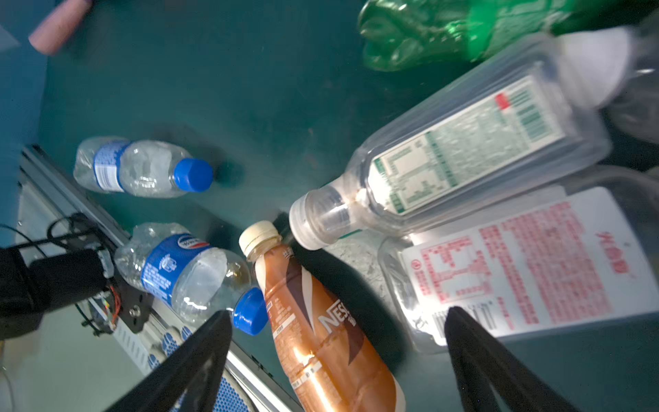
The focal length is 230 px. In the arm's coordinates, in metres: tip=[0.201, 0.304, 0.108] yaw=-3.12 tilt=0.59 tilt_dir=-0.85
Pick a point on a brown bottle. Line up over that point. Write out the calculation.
Brown bottle: pixel (321, 332)
Spot straight below the gripper: (376, 255)
Error right in the picture ≈ -0.028 m
Error up in the picture ≈ -0.039 m
Picture right, in the arm's axes = (cos(yaw), sin(yaw)) = (cos(-3.12), sin(-3.12)) = (-1.000, -0.022)
Picture up, in the arm's axes = (-sin(yaw), cos(yaw)) = (0.022, -1.000)
Move = error right × picture right + error up × picture up = -0.028 × (-1.000, -0.022) + (-0.039) × (0.022, -1.000) = (0.027, 0.040) m
Goal = tip + move = (0.201, 0.304) + (0.027, 0.040) = (0.228, 0.344) m
Length of the move = √(0.027² + 0.040²) = 0.048 m
Already lined up (within 0.02 m)? 0.048 ≥ 0.02, so no
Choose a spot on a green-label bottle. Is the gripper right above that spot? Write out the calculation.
Green-label bottle: pixel (463, 150)
Spot straight below the gripper: (376, 255)
Error right in the picture ≈ 0.051 m
Error up in the picture ≈ 0.067 m
Picture right, in the arm's axes = (cos(yaw), sin(yaw)) = (cos(-3.12), sin(-3.12)) = (-1.000, -0.022)
Picture up, in the arm's axes = (-sin(yaw), cos(yaw)) = (0.022, -1.000)
Move = error right × picture right + error up × picture up = 0.051 × (-1.000, -0.022) + 0.067 × (0.022, -1.000) = (-0.050, -0.068) m
Goal = tip + move = (0.201, 0.304) + (-0.050, -0.068) = (0.151, 0.236) m
Length of the move = √((-0.050)² + (-0.068)²) = 0.084 m
Lined up (within 0.02 m)? 0.084 ≥ 0.02, so no
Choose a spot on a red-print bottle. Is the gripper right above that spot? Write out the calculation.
Red-print bottle: pixel (528, 264)
Spot straight below the gripper: (376, 255)
Error right in the picture ≈ 0.080 m
Error up in the picture ≈ 0.017 m, ignoring height (the point only appears below the landing spot because of the viewpoint)
Picture right, in the arm's axes = (cos(yaw), sin(yaw)) = (cos(-3.12), sin(-3.12)) = (-1.000, -0.022)
Picture up, in the arm's axes = (-sin(yaw), cos(yaw)) = (0.022, -1.000)
Move = error right × picture right + error up × picture up = 0.080 × (-1.000, -0.022) + 0.017 × (0.022, -1.000) = (-0.080, -0.019) m
Goal = tip + move = (0.201, 0.304) + (-0.080, -0.019) = (0.121, 0.285) m
Length of the move = √((-0.080)² + (-0.019)²) = 0.082 m
Lined up (within 0.02 m)? 0.082 ≥ 0.02, so no
